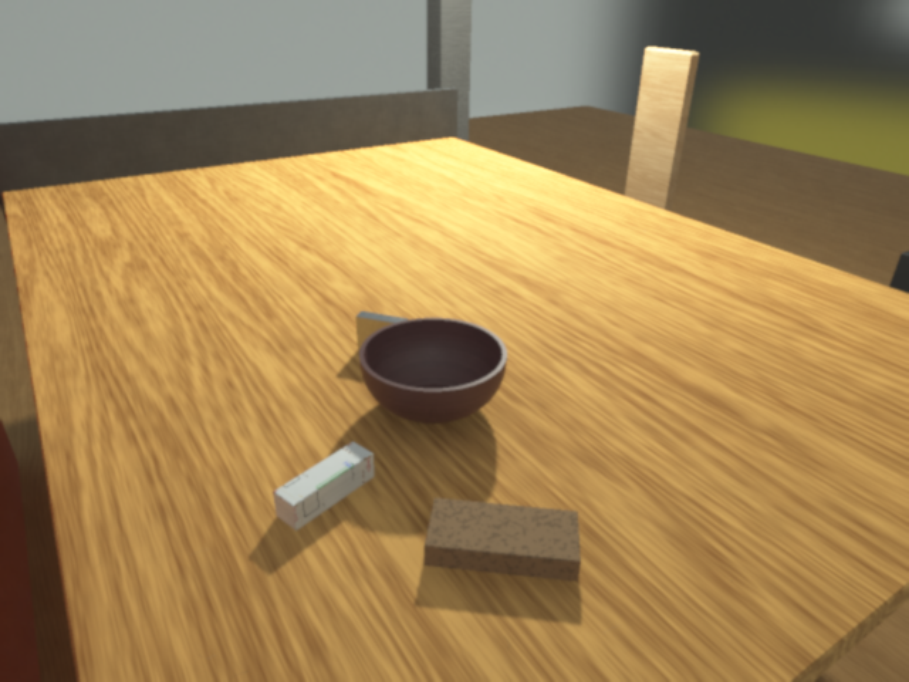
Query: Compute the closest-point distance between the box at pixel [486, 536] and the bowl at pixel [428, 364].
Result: 0.096 m
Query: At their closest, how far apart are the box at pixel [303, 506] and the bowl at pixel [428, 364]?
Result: 0.052 m
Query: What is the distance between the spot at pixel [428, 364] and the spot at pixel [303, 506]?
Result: 0.251 m
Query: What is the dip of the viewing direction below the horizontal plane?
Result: 29 deg
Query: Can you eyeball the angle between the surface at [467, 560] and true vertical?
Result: 0 deg
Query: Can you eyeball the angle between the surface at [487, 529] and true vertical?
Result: 90 deg
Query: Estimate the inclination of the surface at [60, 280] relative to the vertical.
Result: 90 deg
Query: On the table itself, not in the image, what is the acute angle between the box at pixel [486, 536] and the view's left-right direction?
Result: 7 deg
